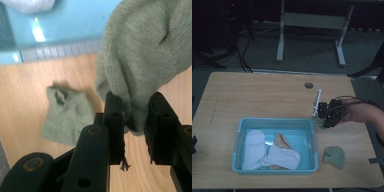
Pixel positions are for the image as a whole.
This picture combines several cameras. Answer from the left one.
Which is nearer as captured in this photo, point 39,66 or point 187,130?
point 187,130

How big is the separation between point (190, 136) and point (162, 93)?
0.199 m

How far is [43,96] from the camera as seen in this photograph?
10.03 inches

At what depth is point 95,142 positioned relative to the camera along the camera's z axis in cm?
6.6

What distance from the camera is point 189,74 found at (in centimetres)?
24.2

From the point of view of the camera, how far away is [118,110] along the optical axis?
80mm

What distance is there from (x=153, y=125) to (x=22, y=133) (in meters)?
0.239

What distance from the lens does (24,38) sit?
23.1cm

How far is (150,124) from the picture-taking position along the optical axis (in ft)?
0.275

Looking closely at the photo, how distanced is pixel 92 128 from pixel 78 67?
0.577ft

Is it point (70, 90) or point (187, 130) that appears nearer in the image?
point (187, 130)

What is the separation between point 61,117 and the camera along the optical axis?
0.798ft

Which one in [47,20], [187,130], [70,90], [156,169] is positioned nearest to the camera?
[187,130]

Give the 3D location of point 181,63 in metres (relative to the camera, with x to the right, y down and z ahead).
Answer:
(0.038, -0.015, 0.074)

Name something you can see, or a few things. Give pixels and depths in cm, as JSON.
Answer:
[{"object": "grey-green sock", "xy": [158, 44], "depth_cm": 7.4}]

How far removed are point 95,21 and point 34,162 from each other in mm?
201

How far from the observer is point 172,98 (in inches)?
10.00

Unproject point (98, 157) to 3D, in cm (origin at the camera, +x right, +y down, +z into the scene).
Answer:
(0.1, 2.0, 5.8)
